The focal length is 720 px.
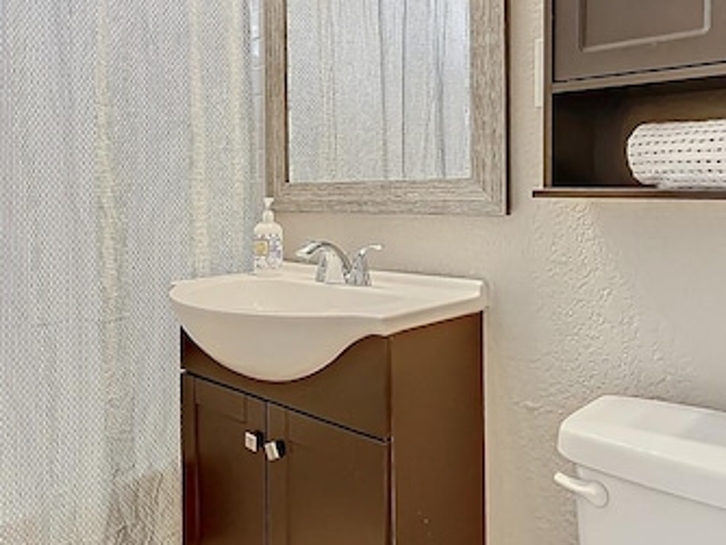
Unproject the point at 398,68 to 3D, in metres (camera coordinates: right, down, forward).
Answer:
(0.08, -0.45, 1.59)

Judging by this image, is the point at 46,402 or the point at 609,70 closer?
the point at 609,70

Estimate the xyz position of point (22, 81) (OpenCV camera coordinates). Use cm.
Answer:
(-68, -38, 137)

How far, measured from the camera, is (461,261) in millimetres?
1506

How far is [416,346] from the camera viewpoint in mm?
1293

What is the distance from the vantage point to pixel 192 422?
5.40 feet

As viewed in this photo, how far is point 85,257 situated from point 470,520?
3.15ft

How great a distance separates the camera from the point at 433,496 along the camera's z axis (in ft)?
4.48

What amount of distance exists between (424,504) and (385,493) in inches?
4.3

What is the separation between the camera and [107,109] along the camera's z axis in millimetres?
1517

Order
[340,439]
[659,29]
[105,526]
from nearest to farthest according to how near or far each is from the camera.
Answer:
[659,29]
[340,439]
[105,526]

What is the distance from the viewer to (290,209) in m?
1.84

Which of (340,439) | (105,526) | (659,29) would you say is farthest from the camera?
(105,526)

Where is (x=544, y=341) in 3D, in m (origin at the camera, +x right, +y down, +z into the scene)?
(0.33, 0.13, 1.39)

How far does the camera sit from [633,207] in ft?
4.13

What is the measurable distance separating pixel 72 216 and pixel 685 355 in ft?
3.90

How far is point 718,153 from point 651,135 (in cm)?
11

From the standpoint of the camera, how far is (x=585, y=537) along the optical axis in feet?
3.74

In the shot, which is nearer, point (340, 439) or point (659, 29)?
point (659, 29)

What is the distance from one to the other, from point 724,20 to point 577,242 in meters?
0.45

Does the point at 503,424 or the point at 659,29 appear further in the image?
the point at 503,424

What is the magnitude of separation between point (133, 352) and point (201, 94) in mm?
639

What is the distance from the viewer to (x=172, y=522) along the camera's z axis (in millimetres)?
1746
